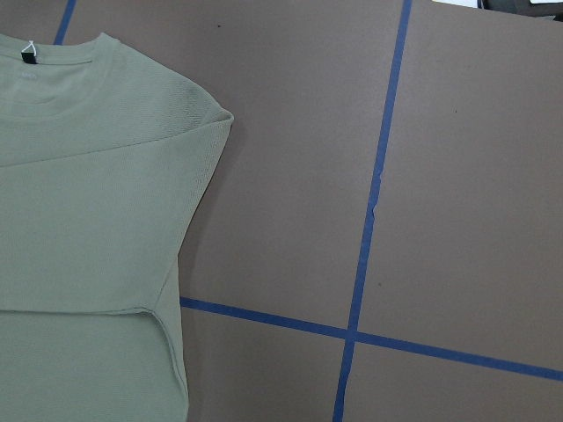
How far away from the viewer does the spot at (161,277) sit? 425 millimeters
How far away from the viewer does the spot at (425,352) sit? 415 millimeters
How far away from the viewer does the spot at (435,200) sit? 444 millimeters
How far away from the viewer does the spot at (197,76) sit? 476 millimeters
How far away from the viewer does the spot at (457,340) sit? 417 millimeters
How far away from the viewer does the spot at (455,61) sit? 474 millimeters
